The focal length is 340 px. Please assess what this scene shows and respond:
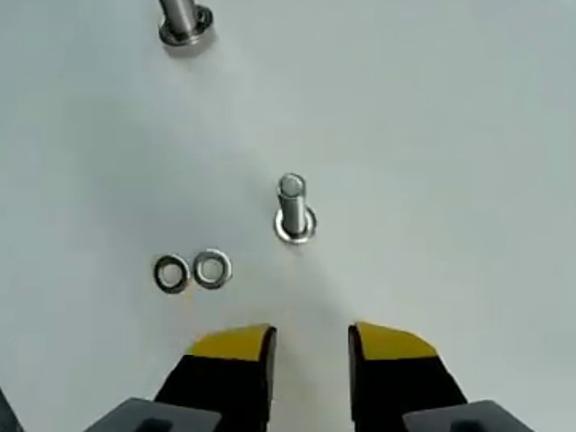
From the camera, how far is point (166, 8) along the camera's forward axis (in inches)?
6.21

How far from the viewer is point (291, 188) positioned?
4.10 inches

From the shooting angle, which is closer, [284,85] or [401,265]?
[401,265]

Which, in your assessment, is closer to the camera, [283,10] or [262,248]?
[262,248]

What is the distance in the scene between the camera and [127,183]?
169 mm

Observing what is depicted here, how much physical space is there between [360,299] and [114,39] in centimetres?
23.3

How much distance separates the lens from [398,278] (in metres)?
0.153

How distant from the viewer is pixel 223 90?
7.18 inches

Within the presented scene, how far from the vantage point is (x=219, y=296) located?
0.505ft

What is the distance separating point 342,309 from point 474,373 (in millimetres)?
78

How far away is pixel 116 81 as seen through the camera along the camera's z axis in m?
0.188

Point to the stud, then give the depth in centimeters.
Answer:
(291,209), 11.9 centimeters

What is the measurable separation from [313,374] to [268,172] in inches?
3.94

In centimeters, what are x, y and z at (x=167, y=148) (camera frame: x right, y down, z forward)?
(-6.5, -3.5, 17.3)

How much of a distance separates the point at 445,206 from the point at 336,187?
0.190ft

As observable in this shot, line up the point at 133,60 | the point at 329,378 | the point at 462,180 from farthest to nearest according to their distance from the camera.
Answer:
the point at 133,60, the point at 462,180, the point at 329,378

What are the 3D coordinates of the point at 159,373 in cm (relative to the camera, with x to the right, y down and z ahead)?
(-6.2, 7.8, 14.4)

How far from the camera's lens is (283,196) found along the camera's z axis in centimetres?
10.6
